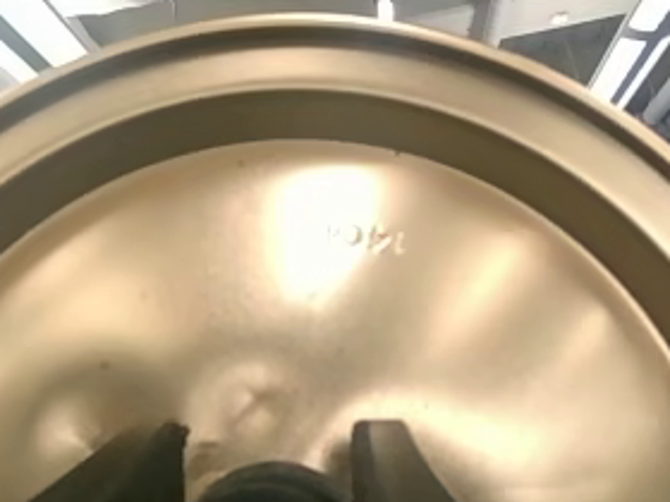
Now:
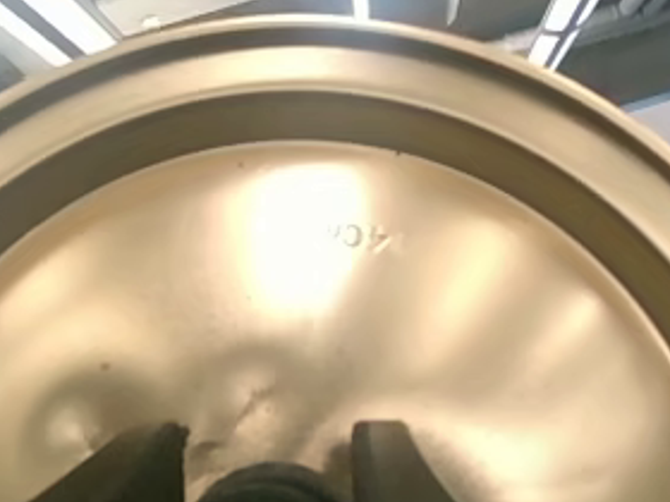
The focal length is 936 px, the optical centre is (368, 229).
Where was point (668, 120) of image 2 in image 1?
out of view
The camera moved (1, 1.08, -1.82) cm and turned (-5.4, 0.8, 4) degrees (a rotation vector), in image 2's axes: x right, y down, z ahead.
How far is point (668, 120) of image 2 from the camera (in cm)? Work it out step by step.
Same point in image 1: out of view, so can't triangulate
Depth by eye ≈ 51.6 cm
